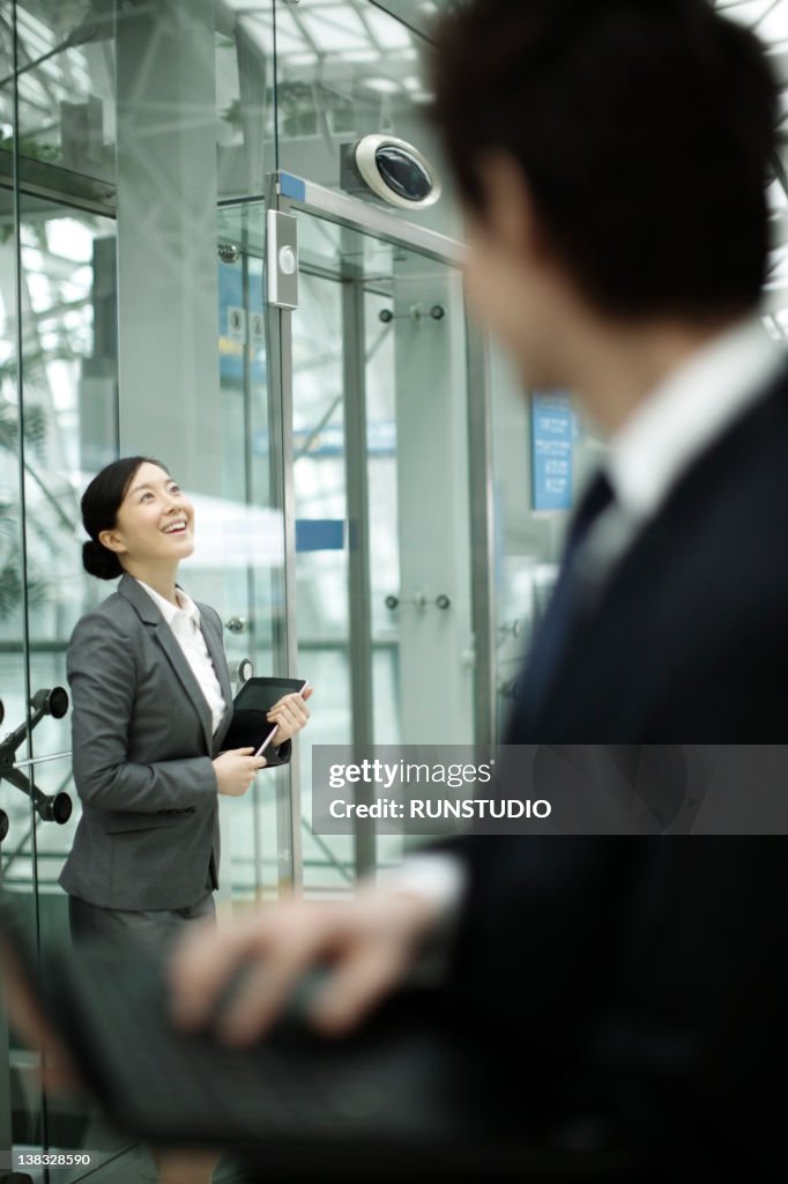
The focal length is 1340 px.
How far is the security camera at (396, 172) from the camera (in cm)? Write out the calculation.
Endpoints: (340, 154), (440, 189)
Real span: about 29.0 cm
Span in the image = sqrt((440 - 340)^2 + (189 - 154)^2) = 106 px
Distance = focal length * real span / span in the image = 1340 * 29.0 / 106 = 366.6 cm
